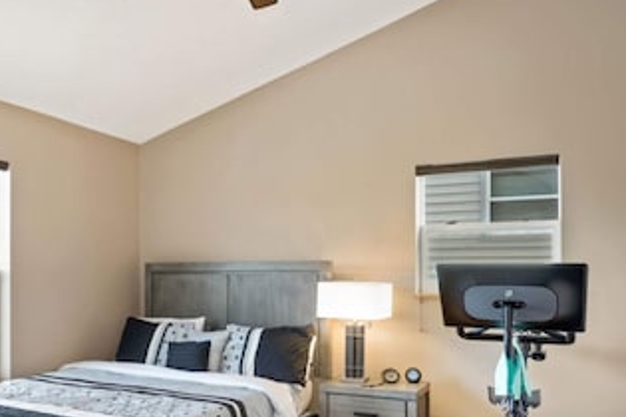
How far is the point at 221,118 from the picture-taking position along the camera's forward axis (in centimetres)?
513

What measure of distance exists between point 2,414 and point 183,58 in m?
2.51

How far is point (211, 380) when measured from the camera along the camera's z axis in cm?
386

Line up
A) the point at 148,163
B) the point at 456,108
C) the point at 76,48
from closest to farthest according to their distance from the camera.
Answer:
the point at 76,48 → the point at 456,108 → the point at 148,163

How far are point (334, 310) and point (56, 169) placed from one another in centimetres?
223

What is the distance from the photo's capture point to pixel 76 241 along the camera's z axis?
182 inches

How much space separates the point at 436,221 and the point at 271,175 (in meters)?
1.25

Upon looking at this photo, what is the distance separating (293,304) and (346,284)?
0.62 meters

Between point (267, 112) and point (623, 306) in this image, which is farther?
point (267, 112)

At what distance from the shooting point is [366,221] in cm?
460

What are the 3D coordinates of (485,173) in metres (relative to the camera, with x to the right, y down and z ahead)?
(1.09, -0.20, 4.45)

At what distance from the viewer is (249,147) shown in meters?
5.01

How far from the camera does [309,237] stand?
4.74 metres

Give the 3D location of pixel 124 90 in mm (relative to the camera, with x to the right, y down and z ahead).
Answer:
(-1326, -822, 4457)

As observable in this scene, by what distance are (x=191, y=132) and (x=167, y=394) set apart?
2462 mm

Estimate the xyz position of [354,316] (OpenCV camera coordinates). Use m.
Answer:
(0.25, 0.69, 4.07)

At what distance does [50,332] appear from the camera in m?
4.30

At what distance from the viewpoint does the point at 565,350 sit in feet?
13.4

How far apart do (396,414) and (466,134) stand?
72.8 inches

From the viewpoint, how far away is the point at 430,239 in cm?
449

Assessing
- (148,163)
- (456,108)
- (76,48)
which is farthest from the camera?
(148,163)

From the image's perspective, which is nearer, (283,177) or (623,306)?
(623,306)

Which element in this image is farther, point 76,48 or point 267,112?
point 267,112
